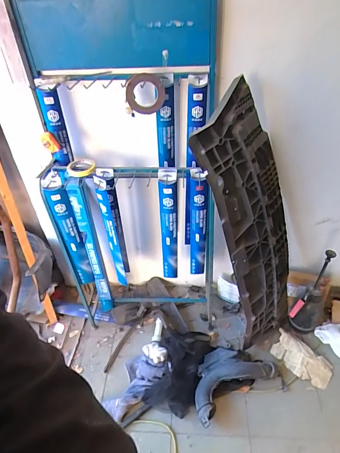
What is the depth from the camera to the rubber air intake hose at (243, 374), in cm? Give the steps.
Edge pixels: (198, 419), (274, 363)
Actual size parallel to the image plane ≈ 39.9 cm
Apparent size = sqrt((274 - 198)^2 + (419 - 363)^2) = 94 px
Focal length ≈ 310 px
Distance from the camera = focal length * actual size / apparent size = 310 * 39.9 / 94 = 131.6 cm
